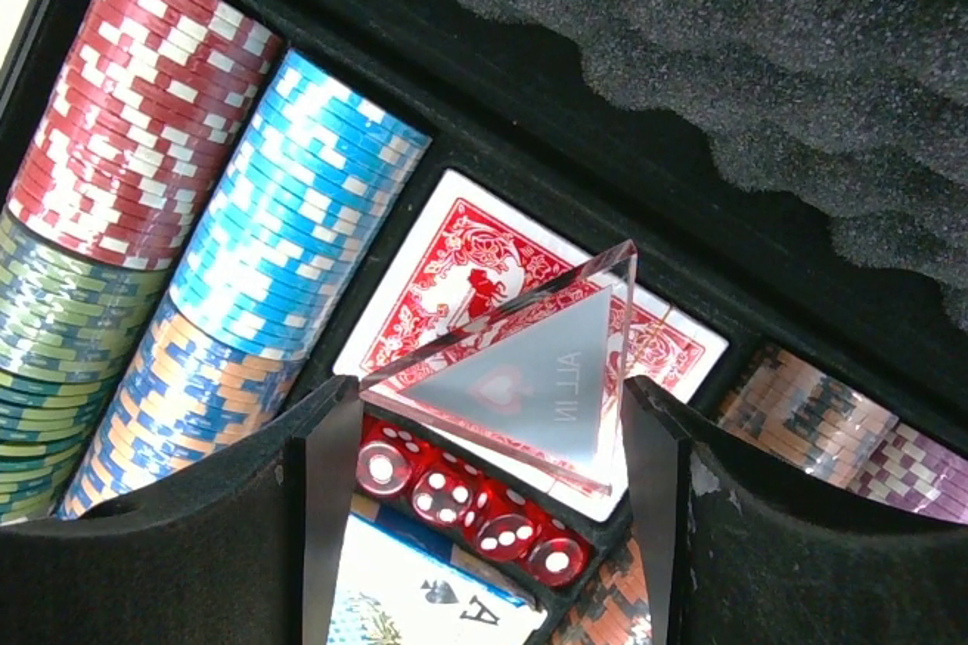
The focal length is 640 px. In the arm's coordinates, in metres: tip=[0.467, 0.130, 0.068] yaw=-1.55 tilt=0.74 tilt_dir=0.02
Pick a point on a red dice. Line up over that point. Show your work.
Red dice: pixel (467, 501)
Going straight down, the gripper lands at: (492, 385)
Gap right in the picture: about -0.008 m
Gap up in the picture: about -0.041 m
Picture right, in the arm's axes = (cos(yaw), sin(yaw)) = (cos(-1.55), sin(-1.55)) = (0.021, -1.000)
Picture up, in the arm's axes = (-sin(yaw), cos(yaw)) = (1.000, 0.021)
Move = gap right * picture right + gap up * picture up = -0.008 * (0.021, -1.000) + (-0.041) * (1.000, 0.021) = (-0.041, 0.007) m
New position = tip + move = (0.467, 0.130) + (-0.041, 0.007) = (0.426, 0.137) m
Distance to move = sqrt((-0.041)^2 + 0.007^2) = 0.042 m
Lined up before moving (within 0.02 m)? 0.042 >= 0.02, so no
